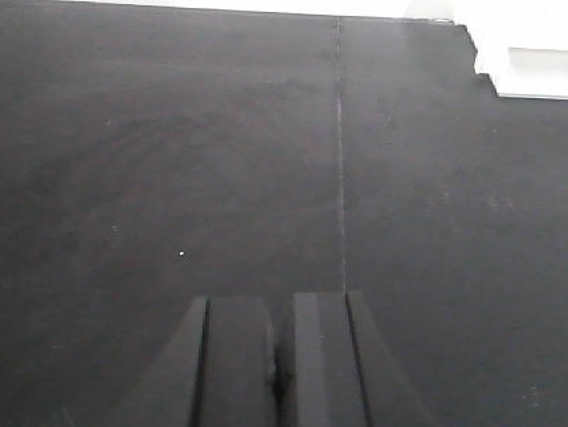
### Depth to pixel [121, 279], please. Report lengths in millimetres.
About 353 millimetres.

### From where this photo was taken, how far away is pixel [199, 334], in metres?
About 0.101 metres.

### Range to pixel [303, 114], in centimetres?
About 51.9 centimetres.

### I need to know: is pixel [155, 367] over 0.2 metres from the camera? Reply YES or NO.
NO.

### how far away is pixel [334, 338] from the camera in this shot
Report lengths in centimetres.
About 9.9 centimetres.

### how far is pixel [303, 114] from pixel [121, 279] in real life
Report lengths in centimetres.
About 22.6 centimetres.

